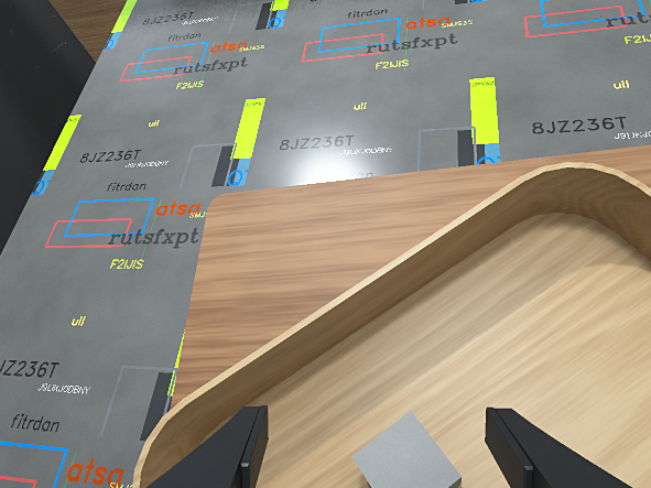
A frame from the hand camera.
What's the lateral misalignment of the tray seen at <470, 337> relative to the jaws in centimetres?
5.7 right
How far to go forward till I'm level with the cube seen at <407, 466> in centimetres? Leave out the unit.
5.9
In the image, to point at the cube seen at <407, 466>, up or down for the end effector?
down
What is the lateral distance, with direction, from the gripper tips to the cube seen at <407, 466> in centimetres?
1.7 right
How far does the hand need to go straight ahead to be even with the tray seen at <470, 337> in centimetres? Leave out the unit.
11.7
